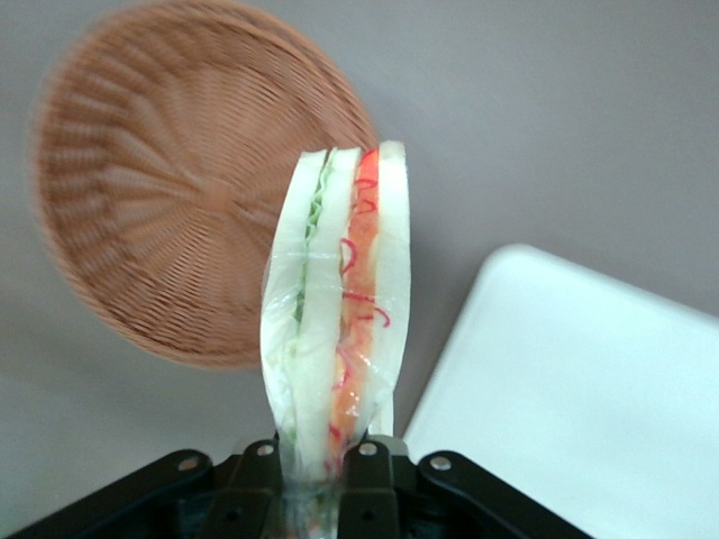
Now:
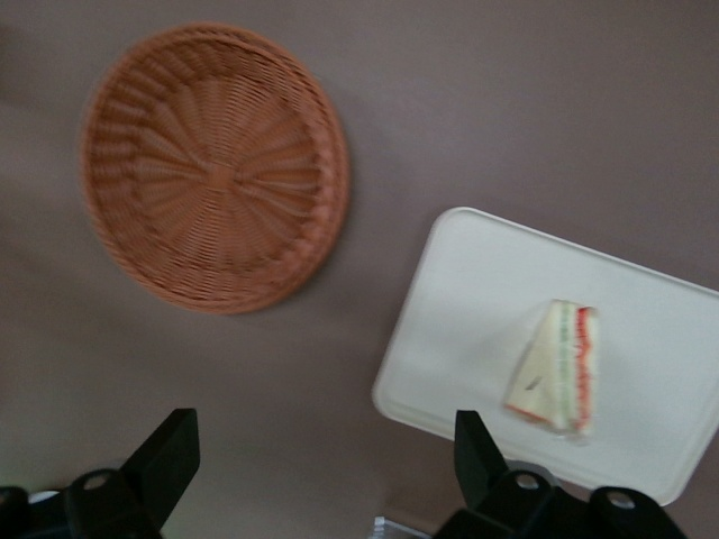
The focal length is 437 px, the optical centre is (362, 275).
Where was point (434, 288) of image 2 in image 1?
[477, 340]
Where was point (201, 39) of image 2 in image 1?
[194, 18]
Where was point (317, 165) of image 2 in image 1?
hidden
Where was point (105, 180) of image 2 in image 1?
[66, 194]
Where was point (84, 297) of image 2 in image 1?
[46, 330]
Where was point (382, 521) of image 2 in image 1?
out of view
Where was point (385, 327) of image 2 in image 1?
[415, 382]
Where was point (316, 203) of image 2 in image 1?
hidden
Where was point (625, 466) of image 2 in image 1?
out of view
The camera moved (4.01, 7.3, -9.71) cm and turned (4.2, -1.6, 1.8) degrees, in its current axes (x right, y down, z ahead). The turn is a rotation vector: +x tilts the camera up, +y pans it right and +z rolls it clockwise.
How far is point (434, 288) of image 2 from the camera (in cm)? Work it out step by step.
Match in image 1: (477, 340)
Lens distortion: small
Without the rotation = (477, 340) rotated by (-4.2, 1.6, -1.8) degrees = (494, 370)
Parallax in y = 370 − 288 = 82 px
Pixels from centre = 370 − 275 = 95 px
Depth = (focal length × move down − pixels from centre × move ahead) ÷ parallax = (437 × 7.3 − 95 × (-9.71)) ÷ 82 = (3190.1 − (-922.45)) ÷ 82 = 4112.55 ÷ 82 = 50.2 cm
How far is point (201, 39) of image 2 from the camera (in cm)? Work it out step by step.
Match in image 1: (194, 18)
Lens distortion: small
Without the rotation = (194, 18) rotated by (-4.2, 1.6, -1.8) degrees = (207, 67)
Parallax in y = 67 − 39 = 28 px
Pixels from centre = 67 − 275 = -208 px
Depth = (focal length × move down − pixels from centre × move ahead) ÷ parallax = (437 × 7.3 − (-208) × (-9.71)) ÷ 28 = (3190.1 − 2019.68) ÷ 28 = 1170.42 ÷ 28 = 41.8 cm
